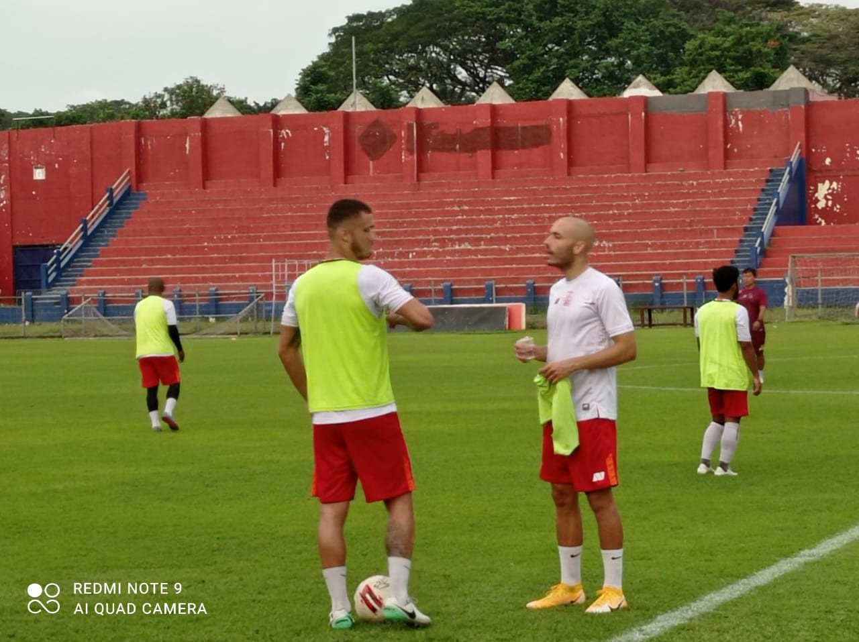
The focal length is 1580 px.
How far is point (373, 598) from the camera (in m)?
7.875
